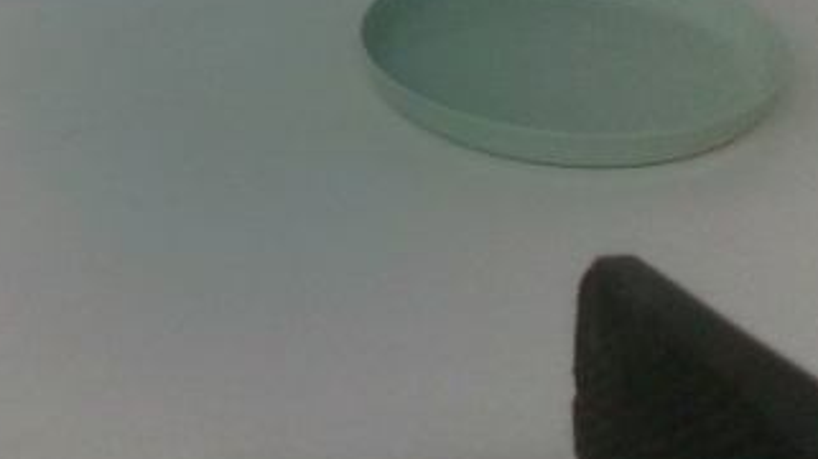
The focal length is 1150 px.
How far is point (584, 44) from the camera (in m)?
0.561
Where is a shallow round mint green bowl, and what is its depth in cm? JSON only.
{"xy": [569, 59], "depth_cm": 54.8}
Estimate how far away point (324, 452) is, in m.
0.343
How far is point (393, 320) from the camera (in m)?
0.392
